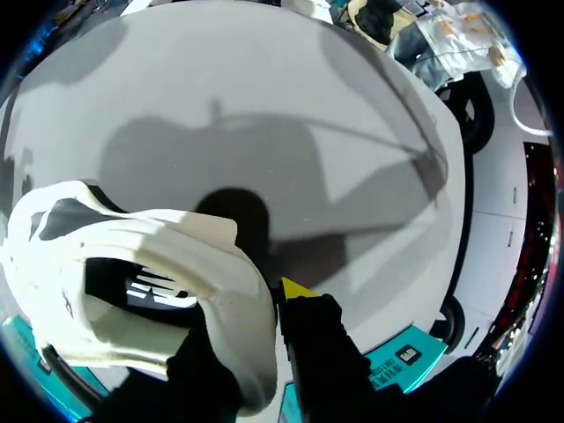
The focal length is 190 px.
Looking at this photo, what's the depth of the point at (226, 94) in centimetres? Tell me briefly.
It's about 15.6 centimeters away.
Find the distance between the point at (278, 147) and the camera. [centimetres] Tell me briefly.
Looks like 17.8 centimeters.
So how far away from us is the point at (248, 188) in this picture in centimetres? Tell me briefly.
Depth: 17.3 centimeters.
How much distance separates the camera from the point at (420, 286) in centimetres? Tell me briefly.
30.2 centimeters, roughly.
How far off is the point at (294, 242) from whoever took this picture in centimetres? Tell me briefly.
I'd estimate 19.2 centimeters.
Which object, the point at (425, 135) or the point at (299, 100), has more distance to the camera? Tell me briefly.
The point at (425, 135) is the farther one.
